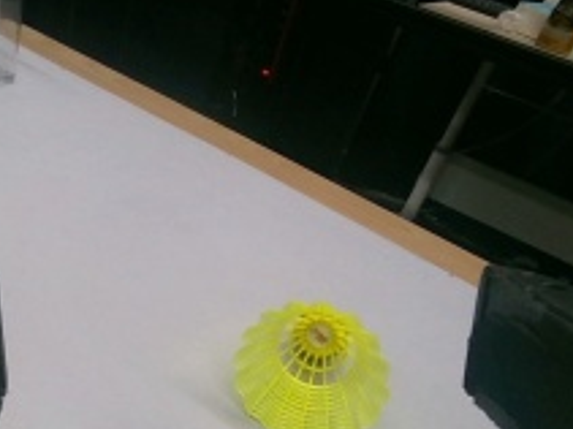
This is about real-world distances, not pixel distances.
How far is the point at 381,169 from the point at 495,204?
1.091 ft

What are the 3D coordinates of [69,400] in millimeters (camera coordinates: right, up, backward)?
(-90, -77, -230)

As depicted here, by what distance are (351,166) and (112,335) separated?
1.696m

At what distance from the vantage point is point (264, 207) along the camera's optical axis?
0.444 m

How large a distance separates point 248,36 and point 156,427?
1762 mm

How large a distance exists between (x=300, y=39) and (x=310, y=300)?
174.0 cm

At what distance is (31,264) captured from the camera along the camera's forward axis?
29.5cm

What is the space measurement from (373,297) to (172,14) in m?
1.497

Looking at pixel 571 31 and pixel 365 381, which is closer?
pixel 365 381

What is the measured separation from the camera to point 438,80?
173.7 centimetres

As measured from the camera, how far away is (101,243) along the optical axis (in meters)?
0.333

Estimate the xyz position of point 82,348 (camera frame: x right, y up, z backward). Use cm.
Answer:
(-9.3, -6.2, -25.8)

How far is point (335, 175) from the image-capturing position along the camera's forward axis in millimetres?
1970

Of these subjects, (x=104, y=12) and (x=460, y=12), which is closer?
(x=460, y=12)

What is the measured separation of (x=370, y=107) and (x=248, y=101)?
0.460 metres

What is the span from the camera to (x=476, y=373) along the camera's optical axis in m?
0.094

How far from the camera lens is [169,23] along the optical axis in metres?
1.702

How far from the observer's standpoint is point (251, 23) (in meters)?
1.847

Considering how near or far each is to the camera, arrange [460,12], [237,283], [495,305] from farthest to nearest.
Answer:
[460,12]
[237,283]
[495,305]

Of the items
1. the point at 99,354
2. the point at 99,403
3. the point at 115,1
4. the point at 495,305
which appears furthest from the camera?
the point at 115,1

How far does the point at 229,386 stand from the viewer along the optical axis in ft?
0.893

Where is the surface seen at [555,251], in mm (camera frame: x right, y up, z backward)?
(703, -103, -1713)

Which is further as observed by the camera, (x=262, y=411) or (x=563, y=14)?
(x=563, y=14)
